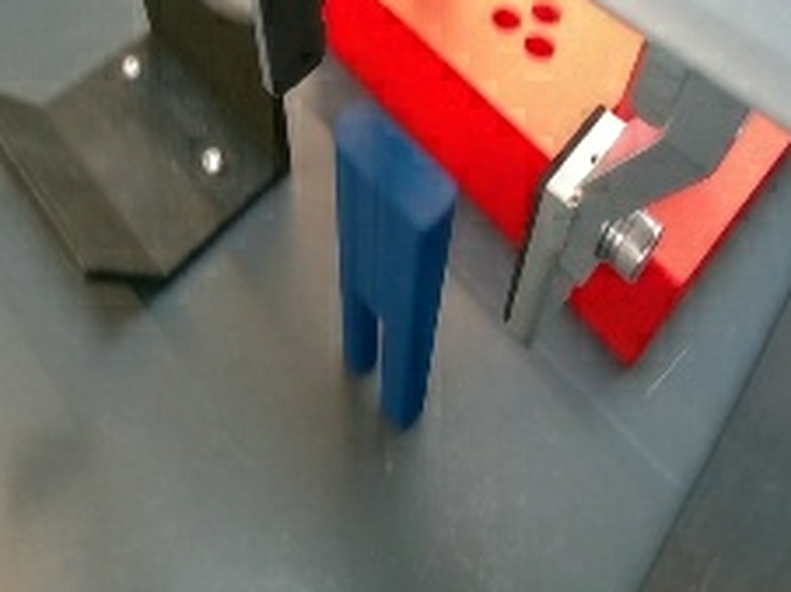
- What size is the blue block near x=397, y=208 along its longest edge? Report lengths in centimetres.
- It's about 9.6 centimetres long.
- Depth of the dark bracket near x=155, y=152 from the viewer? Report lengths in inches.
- Approximately 11.0 inches.
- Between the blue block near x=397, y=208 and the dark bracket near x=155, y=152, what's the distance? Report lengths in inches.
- Approximately 7.1 inches.
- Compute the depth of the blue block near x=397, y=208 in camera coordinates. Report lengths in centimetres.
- That's 14.6 centimetres.
